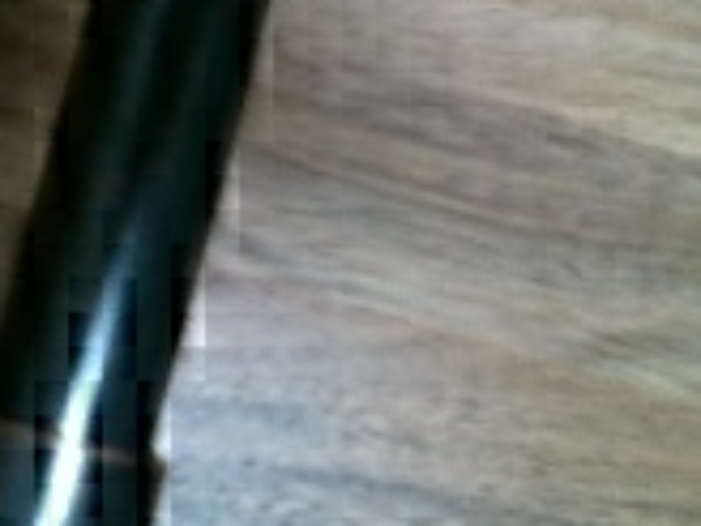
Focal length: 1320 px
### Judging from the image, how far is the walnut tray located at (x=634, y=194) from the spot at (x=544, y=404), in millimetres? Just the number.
40

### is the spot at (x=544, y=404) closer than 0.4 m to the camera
yes

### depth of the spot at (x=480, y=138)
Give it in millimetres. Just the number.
232

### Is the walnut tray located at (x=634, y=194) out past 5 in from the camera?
yes

